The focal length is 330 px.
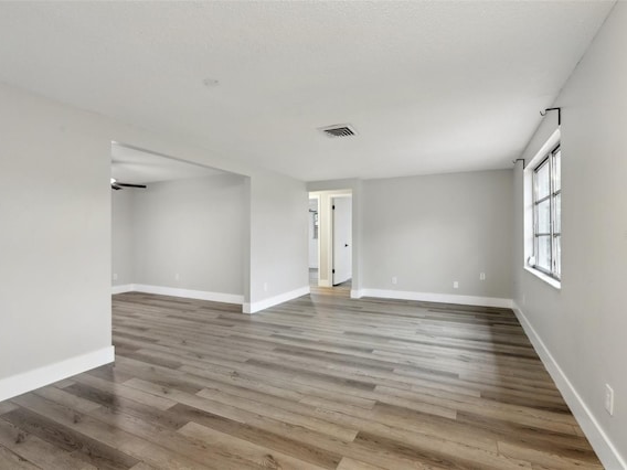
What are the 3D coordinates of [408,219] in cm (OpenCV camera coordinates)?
(180, -30, 618)

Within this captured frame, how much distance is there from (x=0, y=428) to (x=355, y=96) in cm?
336

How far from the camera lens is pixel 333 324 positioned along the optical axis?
4.48m

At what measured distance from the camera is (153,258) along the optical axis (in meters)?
6.86

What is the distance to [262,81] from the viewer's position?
2.37 meters

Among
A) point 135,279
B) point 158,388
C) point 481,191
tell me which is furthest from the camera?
point 135,279

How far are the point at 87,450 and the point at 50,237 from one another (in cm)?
171

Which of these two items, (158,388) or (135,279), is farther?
(135,279)

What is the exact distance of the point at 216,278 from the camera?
616 cm

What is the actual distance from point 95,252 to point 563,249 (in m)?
3.89

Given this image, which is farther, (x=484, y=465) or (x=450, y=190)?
(x=450, y=190)

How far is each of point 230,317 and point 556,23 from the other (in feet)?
15.5

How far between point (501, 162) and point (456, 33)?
3.83 m

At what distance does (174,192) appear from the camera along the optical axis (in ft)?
21.8

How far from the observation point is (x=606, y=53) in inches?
68.1

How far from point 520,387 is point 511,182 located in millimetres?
3909

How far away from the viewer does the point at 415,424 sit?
210cm

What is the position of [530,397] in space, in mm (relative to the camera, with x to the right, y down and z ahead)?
(1602, 1204, 2426)

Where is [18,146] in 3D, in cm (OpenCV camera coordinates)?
(-227, -68, 248)

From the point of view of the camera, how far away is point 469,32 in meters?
1.81

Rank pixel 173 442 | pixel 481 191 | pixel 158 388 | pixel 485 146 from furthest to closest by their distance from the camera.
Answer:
pixel 481 191 → pixel 485 146 → pixel 158 388 → pixel 173 442

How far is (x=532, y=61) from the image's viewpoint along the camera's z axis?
6.95 feet

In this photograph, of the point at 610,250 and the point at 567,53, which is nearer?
the point at 610,250
